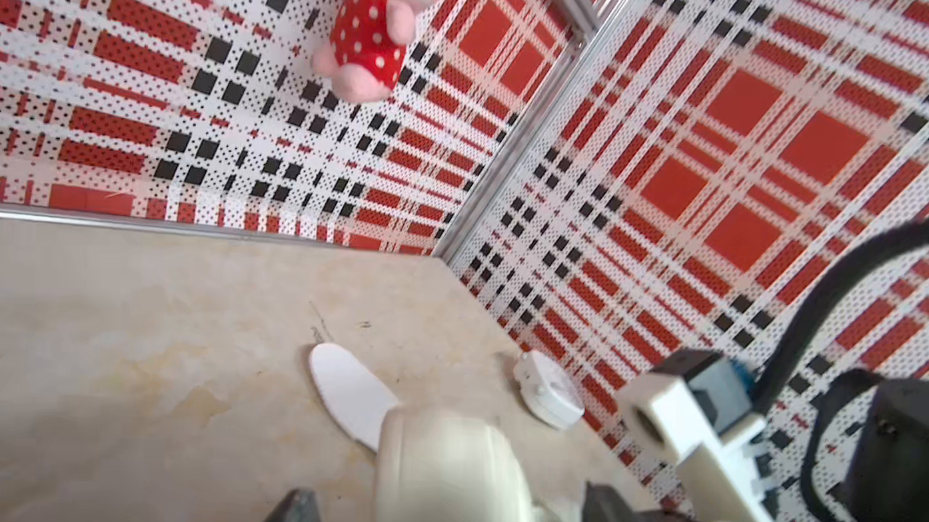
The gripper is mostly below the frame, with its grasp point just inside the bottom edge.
Tell me the distance from the camera to the white insole at [348, 391]. Reply in plain English. Answer: The white insole at [348, 391] appears at a camera distance of 42.1 centimeters.
How far do I shift left or right to line up with the white insole at [348, 391]? Reply in plain English. Answer: The lateral offset of the white insole at [348, 391] from the gripper fingertips is 9.2 centimeters to the left.
